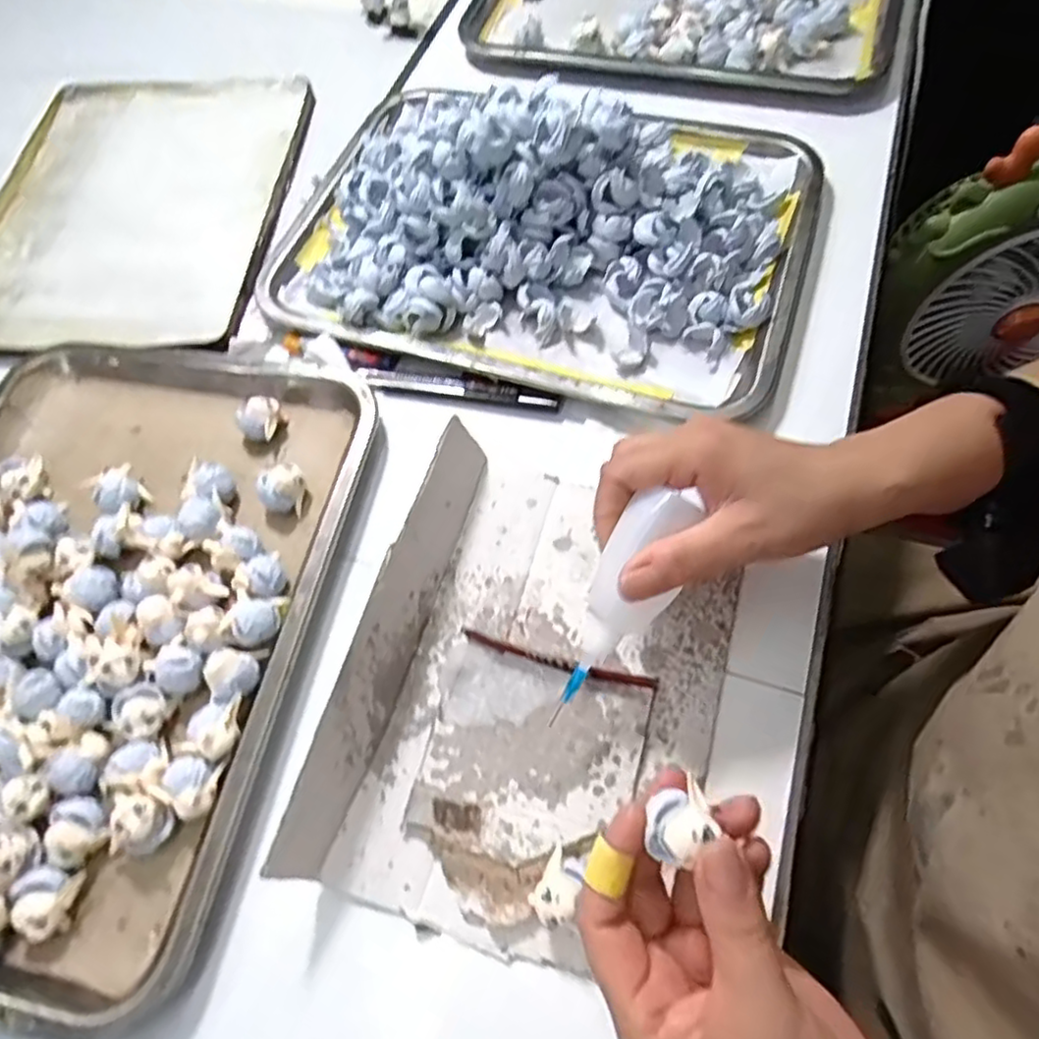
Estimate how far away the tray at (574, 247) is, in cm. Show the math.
Edge pixels: (308, 202), (795, 321)
True size: about 33.0 cm
Apparent size = sqrt((795 - 308)^2 + (321 - 202)^2) = 501 px
Focal length: about 670 px
Depth = focal length * true size / apparent size = 670 * 33.0 / 501 = 44.1 cm
